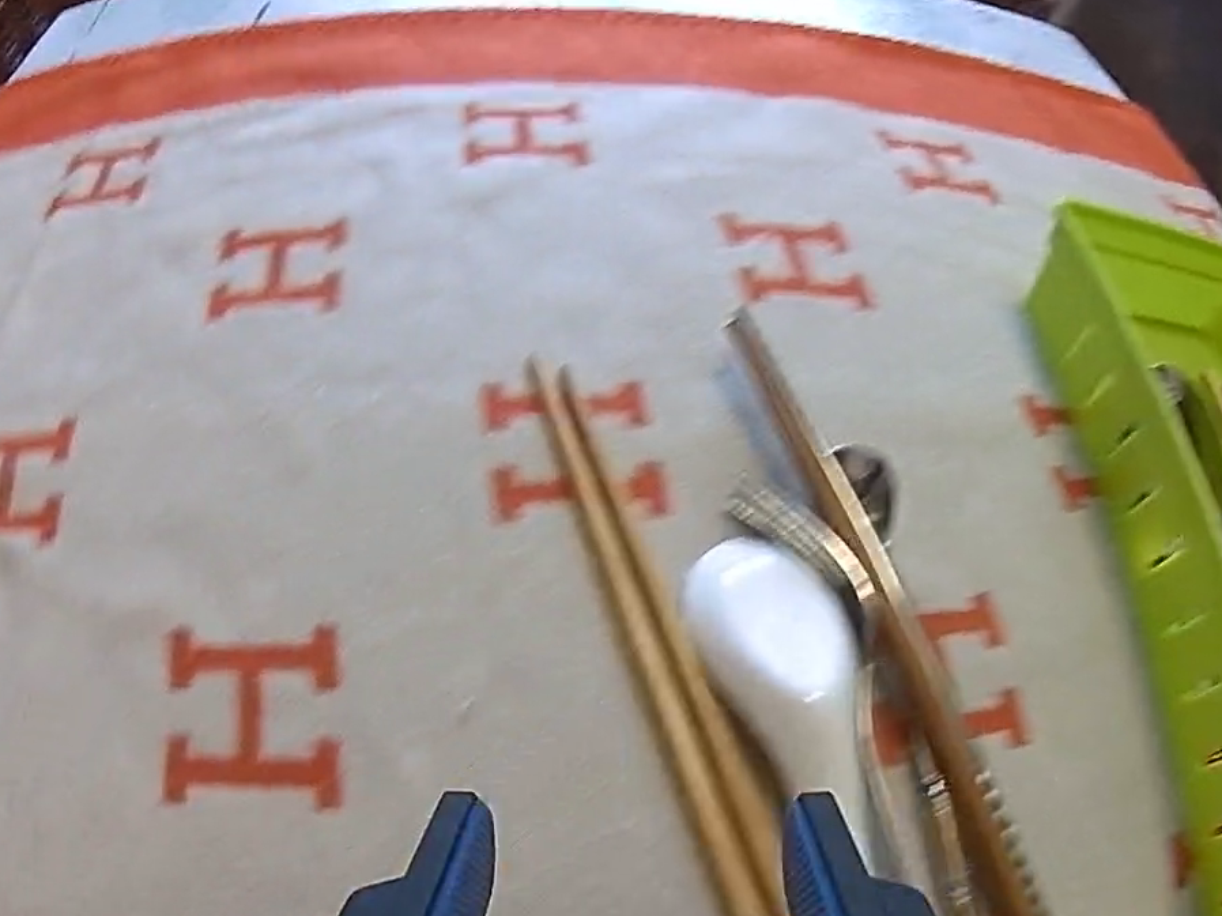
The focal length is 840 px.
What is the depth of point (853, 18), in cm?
37.6
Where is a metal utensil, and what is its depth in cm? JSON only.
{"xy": [799, 534], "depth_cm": 21.7}
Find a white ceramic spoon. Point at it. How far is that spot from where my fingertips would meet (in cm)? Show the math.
Where the fingertips would meet: pixel (640, 802), depth ≈ 13.1 cm
White ceramic spoon: pixel (780, 641), depth ≈ 19.0 cm
Ahead = object depth - fingertip depth = 19.0 - 13.1 = 5.9 cm
Right of the fingertips ≈ 3.2 cm
Down from the fingertips ≈ -2.2 cm
Straight-line distance = √(ahead² + right² + down²) = √(5.9² + 3.2² + (-2.2)²) = 7.1 cm
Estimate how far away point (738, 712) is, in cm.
19.1
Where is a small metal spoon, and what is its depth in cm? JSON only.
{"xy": [868, 490], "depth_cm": 22.0}
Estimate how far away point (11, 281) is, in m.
0.230
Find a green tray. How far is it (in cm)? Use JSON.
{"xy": [1192, 682], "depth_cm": 20.1}
